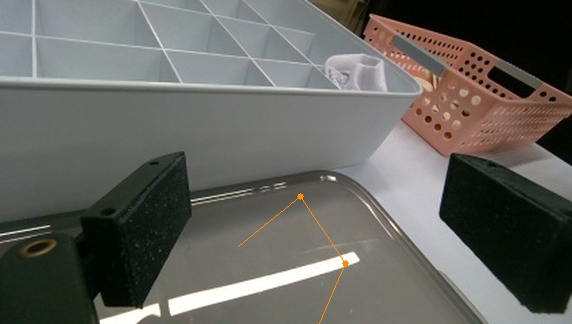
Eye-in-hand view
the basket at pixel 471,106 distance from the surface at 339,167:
6.7 inches.
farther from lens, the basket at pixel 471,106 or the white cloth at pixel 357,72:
The basket.
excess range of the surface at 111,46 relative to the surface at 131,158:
1.3 inches.
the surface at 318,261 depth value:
6.6 inches.
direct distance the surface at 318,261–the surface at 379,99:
4.3 inches.
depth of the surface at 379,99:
7.5 inches.
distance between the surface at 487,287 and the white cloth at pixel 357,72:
7.4 inches.
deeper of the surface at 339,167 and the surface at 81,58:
The surface at 339,167.
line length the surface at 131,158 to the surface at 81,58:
3.1 inches.
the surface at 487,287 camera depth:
8.0 inches.
